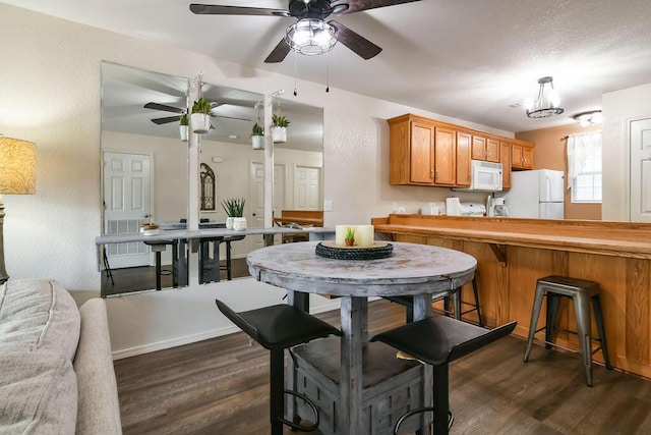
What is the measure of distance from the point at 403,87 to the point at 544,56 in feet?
4.24

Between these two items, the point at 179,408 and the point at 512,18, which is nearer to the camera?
the point at 179,408

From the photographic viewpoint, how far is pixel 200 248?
2.80m

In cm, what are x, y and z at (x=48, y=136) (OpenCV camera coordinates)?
(-190, -56, 226)

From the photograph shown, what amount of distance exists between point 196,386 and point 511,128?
19.2ft

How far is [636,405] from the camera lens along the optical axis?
6.14 ft

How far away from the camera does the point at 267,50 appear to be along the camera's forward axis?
276cm

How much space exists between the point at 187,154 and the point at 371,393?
235cm

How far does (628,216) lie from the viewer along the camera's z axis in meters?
3.82

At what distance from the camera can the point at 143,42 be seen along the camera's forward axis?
101 inches

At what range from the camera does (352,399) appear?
135 centimetres

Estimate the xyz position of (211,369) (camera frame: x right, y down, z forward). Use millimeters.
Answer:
(-796, 1054, 2285)

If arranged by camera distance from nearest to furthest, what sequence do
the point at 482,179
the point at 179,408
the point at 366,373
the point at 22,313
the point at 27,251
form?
the point at 22,313
the point at 366,373
the point at 179,408
the point at 27,251
the point at 482,179

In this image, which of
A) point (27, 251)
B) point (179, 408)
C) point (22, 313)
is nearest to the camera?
point (22, 313)

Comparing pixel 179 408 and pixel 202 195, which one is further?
pixel 202 195

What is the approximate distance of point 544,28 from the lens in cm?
241

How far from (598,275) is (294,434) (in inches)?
94.8

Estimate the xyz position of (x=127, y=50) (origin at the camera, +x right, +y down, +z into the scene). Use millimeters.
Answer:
(-1512, -1275, 2512)

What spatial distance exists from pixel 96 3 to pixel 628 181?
17.6 feet

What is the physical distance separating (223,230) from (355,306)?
6.00 ft

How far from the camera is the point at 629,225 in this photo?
234 centimetres

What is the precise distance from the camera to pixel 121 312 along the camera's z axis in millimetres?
2488

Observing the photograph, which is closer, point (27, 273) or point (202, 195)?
point (27, 273)
